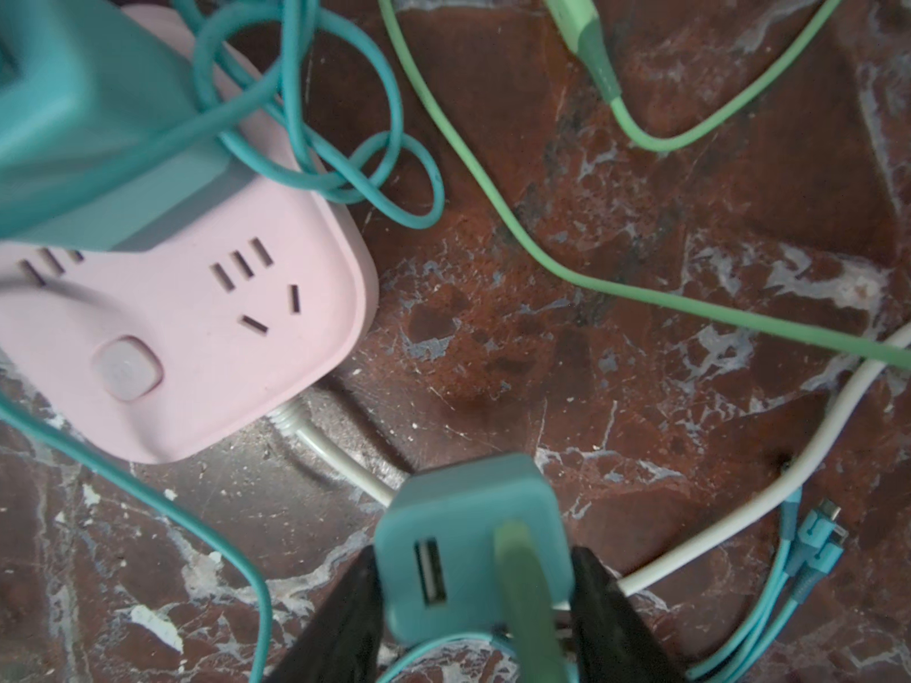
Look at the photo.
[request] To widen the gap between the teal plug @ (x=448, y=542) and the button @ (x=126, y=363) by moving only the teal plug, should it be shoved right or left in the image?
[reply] right
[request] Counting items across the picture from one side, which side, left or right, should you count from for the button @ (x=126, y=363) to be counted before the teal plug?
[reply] left
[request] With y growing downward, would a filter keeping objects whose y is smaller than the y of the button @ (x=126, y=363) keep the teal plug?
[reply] no
